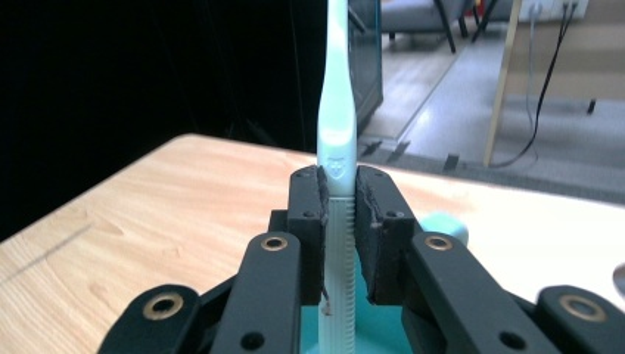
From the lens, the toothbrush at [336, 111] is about 9.5 centimeters away.
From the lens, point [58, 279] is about 28.8 centimeters away.
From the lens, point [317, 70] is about 125.5 centimeters away.
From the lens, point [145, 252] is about 30.0 centimeters away.
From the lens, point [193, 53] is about 115.8 centimeters away.
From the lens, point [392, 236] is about 7.5 centimeters away.
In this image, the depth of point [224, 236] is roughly 30.2 centimeters.
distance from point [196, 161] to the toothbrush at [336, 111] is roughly 37.9 centimeters
